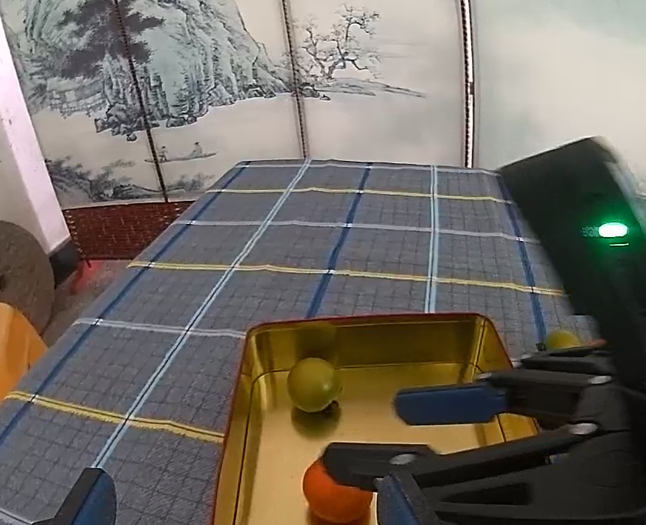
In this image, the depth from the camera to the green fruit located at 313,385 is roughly 12.1 inches.
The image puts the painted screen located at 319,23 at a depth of 43.9 inches.
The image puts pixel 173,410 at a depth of 12.8 inches.
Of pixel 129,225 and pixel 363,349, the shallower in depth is pixel 363,349.
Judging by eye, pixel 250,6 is 45.6 inches from the camera.
